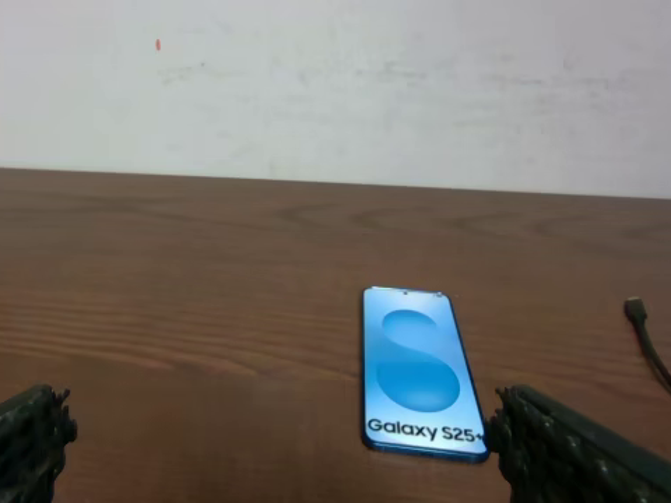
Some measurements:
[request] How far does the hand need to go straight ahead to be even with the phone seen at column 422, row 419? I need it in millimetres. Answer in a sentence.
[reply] Depth-wise, along the approach, the phone lies in front of the fingers by 134 mm.
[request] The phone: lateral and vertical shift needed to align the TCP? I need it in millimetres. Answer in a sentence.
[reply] The horizontal and vertical correction to target the phone is 91 mm to the right and 143 mm down.
